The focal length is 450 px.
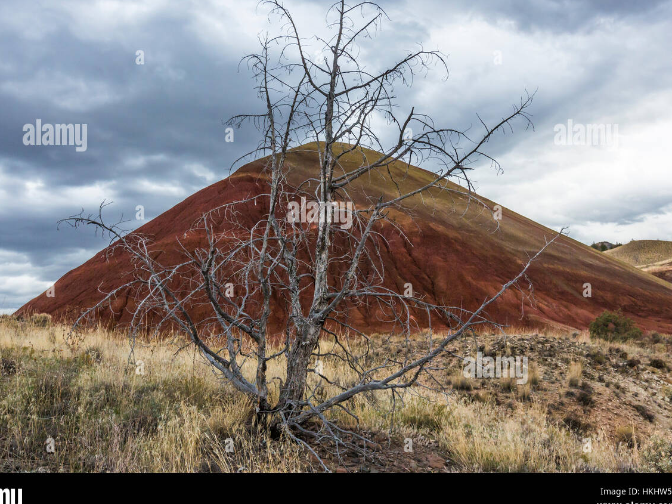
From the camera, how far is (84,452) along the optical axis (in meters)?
4.47

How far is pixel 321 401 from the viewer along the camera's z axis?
21.4 ft

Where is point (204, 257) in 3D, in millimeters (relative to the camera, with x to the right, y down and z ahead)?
(-2252, 88, 7700)

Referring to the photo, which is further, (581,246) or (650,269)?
(650,269)

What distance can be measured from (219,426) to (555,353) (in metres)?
12.3

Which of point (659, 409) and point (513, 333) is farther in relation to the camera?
point (513, 333)

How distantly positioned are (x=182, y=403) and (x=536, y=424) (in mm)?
6935

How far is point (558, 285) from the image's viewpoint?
34.3 m

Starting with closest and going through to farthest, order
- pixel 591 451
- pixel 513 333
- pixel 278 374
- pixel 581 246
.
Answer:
pixel 591 451, pixel 278 374, pixel 513 333, pixel 581 246

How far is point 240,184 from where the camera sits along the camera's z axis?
95.8 ft

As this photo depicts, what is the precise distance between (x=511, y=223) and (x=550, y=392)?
32.1m

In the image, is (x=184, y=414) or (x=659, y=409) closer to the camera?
(x=184, y=414)

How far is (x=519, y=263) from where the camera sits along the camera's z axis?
109ft

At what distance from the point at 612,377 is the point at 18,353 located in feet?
47.4

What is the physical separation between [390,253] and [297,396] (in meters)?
24.3

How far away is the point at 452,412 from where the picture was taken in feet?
25.2

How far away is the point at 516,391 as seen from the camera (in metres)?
12.0

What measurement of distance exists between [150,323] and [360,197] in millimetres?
17028

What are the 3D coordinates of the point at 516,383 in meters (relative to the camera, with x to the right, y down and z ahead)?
(4.80, 3.51, 12.40)

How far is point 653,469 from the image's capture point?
6289 mm

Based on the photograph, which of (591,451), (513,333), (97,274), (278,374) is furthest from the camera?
(97,274)

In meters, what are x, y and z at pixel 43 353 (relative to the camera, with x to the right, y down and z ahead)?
(-5.29, 1.83, 8.07)
